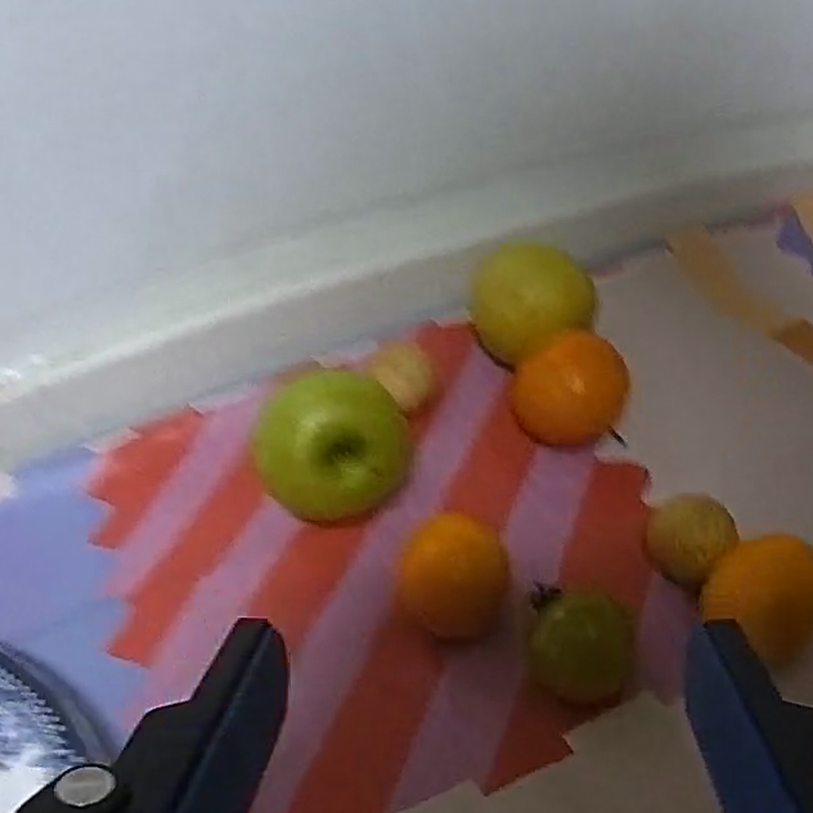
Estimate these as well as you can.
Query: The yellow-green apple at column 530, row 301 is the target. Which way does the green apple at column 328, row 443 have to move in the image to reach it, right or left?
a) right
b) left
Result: a) right
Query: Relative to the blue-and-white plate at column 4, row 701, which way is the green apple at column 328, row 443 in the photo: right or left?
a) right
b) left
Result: a) right
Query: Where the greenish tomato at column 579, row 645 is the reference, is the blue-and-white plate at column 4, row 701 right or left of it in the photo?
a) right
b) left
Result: b) left
